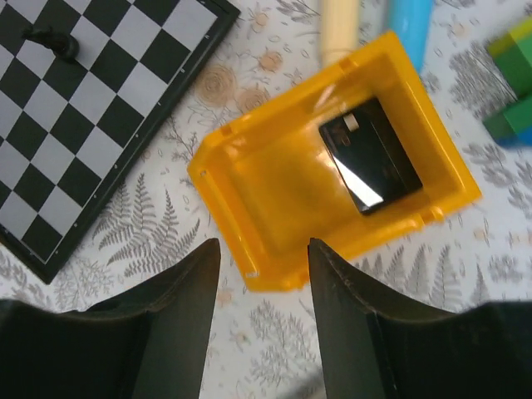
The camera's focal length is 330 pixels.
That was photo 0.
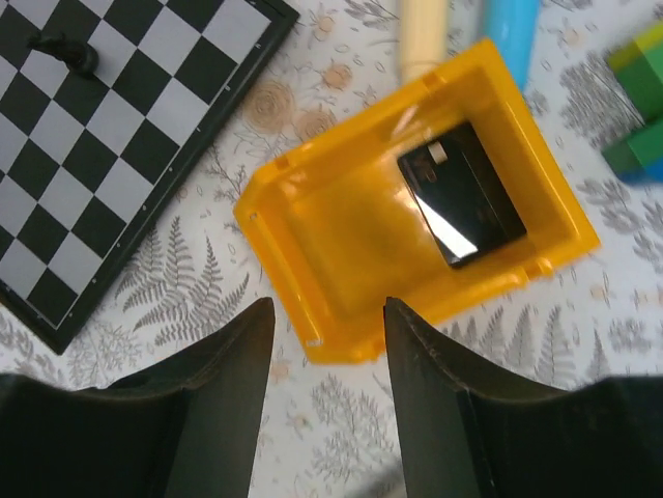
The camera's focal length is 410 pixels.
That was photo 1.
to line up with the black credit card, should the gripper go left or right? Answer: Right.
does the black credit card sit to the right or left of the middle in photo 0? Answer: Right.
